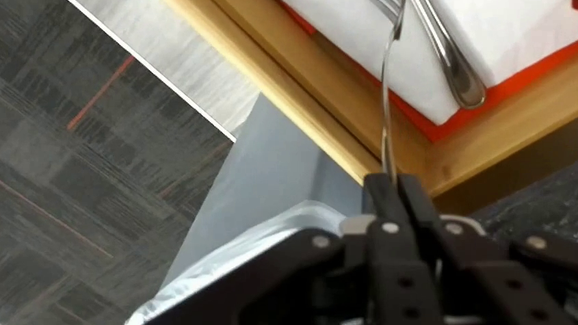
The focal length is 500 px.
Please report the distance between the lens and the butter knife seen at (427, 9). I need it in centimetres. No need to be exact.
32
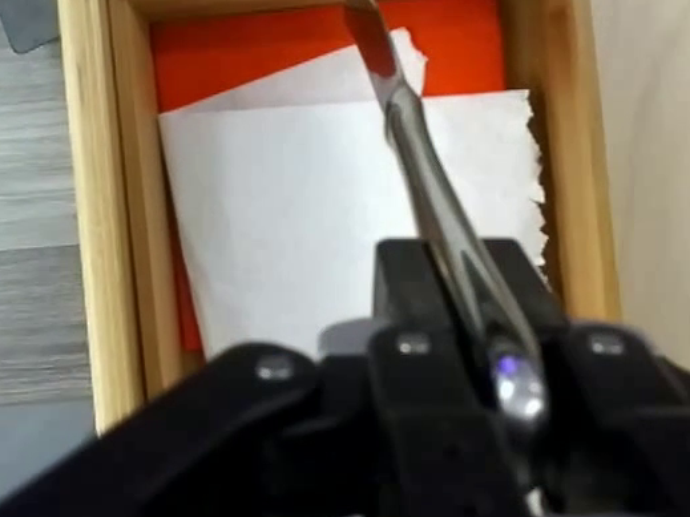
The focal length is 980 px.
Please report the distance between the lens and the spot at (372, 188). I need it in centimetres. No need to be exact.
36
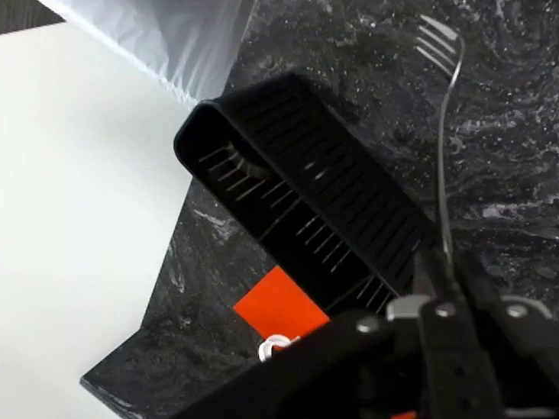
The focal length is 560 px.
Please report the distance between the lens and the spot at (467, 400). I need it in centimetres. No need to be exact.
9
